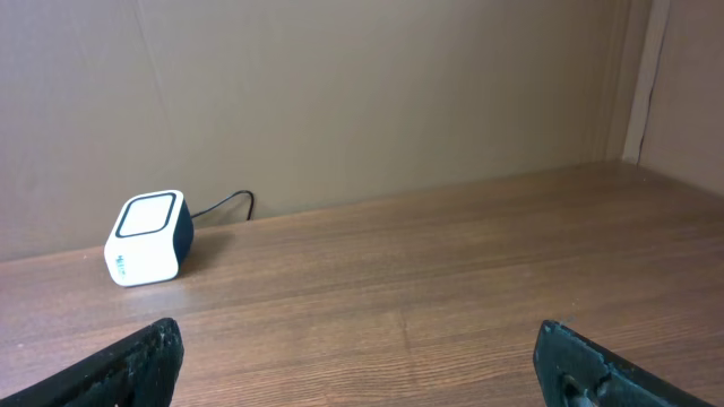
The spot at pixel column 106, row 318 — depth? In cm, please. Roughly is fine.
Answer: Around 43 centimetres.
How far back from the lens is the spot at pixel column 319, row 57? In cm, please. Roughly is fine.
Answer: Around 56 centimetres.
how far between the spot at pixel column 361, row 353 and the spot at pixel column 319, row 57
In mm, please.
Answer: Around 428 millimetres.
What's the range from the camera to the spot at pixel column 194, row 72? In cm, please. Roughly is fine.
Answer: Around 55 centimetres.
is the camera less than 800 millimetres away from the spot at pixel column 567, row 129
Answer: Yep.
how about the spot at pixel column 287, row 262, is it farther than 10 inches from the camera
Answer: Yep.
